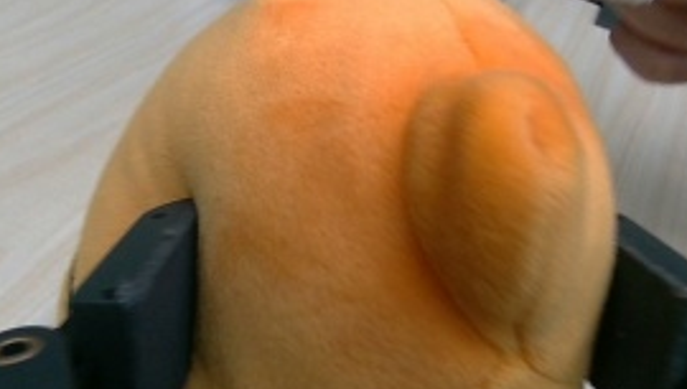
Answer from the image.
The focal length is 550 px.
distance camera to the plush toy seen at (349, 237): 2.9 inches.
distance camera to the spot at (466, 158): 2.7 inches.
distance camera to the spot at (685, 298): 2.6 inches.
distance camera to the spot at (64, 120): 9.4 inches.
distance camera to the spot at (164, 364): 2.9 inches.
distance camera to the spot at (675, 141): 12.3 inches.
